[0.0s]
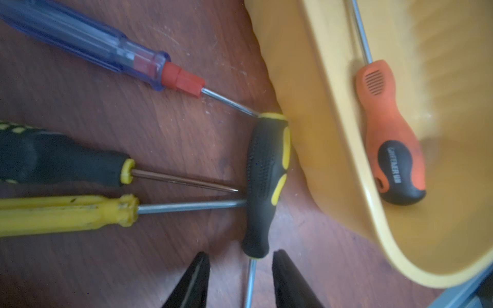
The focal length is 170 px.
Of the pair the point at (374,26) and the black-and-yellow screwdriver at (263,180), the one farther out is the point at (374,26).
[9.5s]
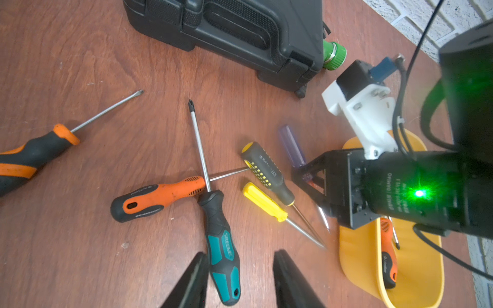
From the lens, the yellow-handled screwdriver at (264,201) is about 21.4cm away.
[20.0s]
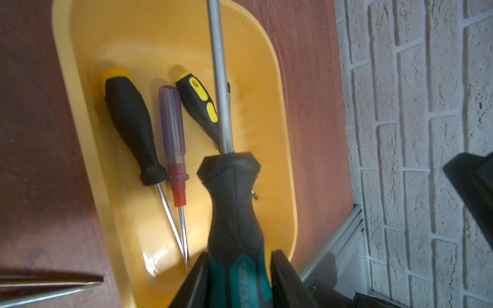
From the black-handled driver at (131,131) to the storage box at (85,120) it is 4.5cm.
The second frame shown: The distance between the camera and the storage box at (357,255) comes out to 23.8cm.
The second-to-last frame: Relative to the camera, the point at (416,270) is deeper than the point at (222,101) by 5.7cm.
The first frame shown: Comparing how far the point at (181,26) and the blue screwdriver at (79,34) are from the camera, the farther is the point at (181,26).
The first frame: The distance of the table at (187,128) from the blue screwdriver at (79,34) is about 6.9cm.
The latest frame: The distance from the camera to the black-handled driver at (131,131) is 13.2cm.
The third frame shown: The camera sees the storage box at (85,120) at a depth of 8.8cm.
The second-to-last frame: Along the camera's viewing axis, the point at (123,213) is 14.7cm out.
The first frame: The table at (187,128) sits 11.6cm from the camera.
